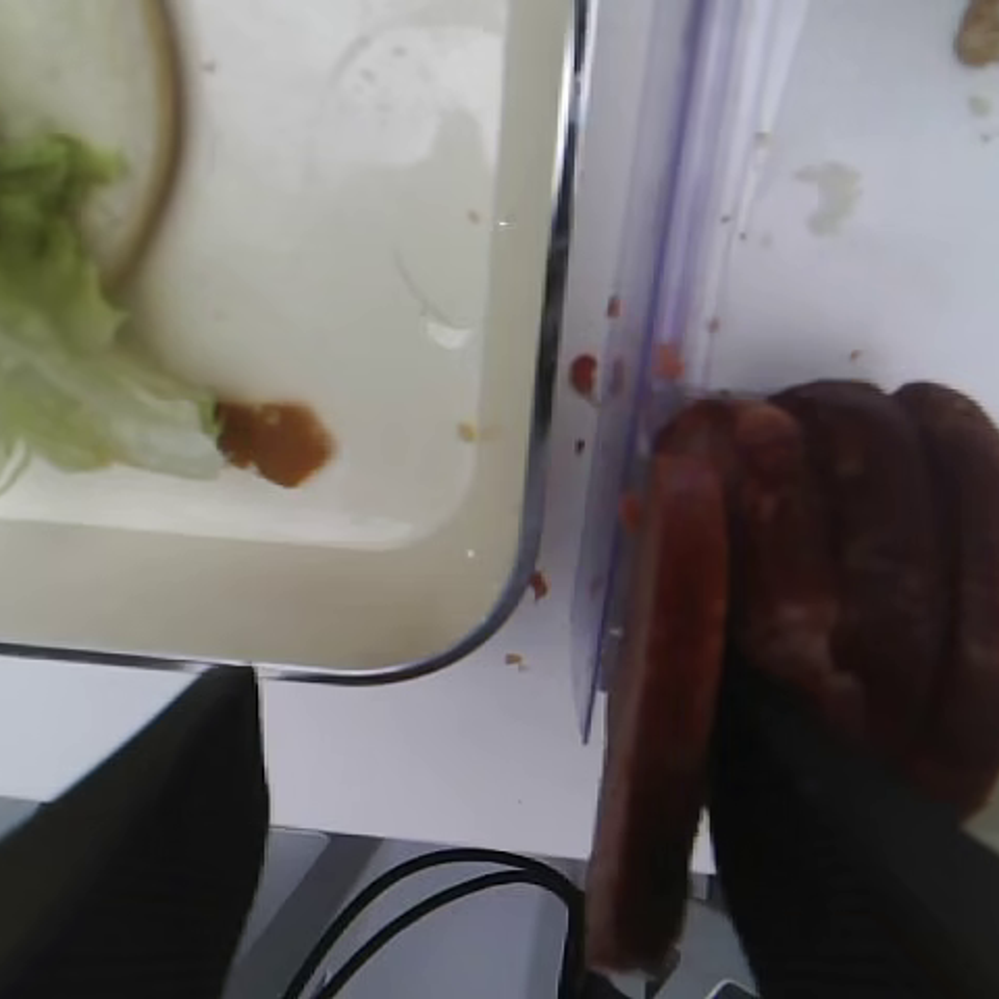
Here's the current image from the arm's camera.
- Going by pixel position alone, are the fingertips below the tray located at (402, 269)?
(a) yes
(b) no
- a
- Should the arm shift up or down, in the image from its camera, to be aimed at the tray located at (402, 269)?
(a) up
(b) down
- a
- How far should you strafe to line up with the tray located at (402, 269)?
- left by 13 millimetres
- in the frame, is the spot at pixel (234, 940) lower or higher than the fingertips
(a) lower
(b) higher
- a
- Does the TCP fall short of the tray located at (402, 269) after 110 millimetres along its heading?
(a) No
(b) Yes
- a
